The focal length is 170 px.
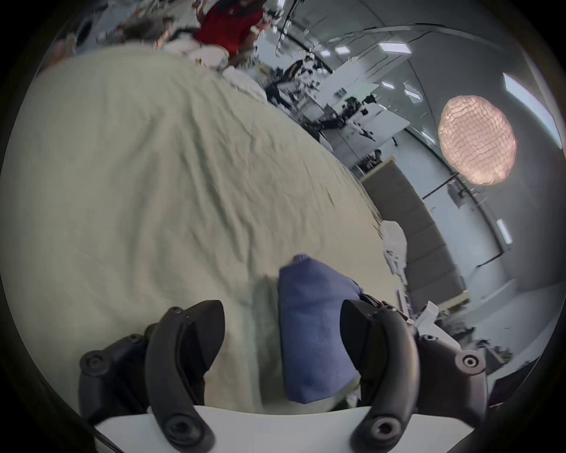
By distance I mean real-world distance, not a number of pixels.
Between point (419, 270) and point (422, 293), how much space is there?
0.449 ft

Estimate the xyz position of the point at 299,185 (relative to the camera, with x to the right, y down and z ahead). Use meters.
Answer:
(0.036, -0.094, 0.373)

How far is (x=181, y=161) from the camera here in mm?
173

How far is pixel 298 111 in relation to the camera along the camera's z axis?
345.6cm

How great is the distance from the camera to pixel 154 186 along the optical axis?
0.441 feet

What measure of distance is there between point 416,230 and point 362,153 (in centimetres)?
229.1

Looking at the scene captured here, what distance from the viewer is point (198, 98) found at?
0.910 feet

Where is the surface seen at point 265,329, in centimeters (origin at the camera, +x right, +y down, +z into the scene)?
(-1.8, 10.4, 14.8)

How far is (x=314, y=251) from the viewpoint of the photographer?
11.11 inches

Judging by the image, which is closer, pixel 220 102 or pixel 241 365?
pixel 241 365

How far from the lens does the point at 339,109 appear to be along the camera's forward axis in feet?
7.71

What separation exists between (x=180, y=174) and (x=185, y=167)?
0.01m

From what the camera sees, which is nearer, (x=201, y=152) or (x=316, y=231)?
(x=201, y=152)

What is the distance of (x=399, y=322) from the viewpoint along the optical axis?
0.06 meters

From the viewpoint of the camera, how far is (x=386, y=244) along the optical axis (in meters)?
0.77

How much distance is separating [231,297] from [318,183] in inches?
16.62

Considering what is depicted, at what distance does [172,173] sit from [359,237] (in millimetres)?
521

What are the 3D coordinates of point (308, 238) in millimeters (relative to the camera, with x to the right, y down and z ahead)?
(44, 20, 288)

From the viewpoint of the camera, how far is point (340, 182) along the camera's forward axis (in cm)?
72.7

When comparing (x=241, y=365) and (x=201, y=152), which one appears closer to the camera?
(x=241, y=365)

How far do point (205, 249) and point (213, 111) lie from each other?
0.32 meters

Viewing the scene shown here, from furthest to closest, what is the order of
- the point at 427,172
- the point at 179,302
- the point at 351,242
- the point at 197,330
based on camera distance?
1. the point at 427,172
2. the point at 351,242
3. the point at 179,302
4. the point at 197,330

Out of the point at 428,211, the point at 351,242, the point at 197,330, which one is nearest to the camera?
the point at 197,330
